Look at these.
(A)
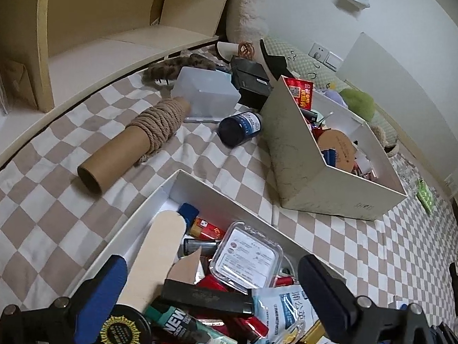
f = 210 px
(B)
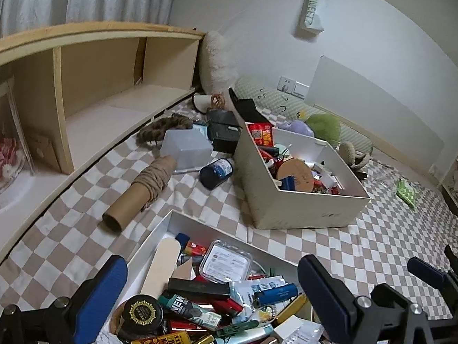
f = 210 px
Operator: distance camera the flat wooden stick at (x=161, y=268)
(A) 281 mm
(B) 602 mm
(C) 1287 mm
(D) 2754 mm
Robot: A
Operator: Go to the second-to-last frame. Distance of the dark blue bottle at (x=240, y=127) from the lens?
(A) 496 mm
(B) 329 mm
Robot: B
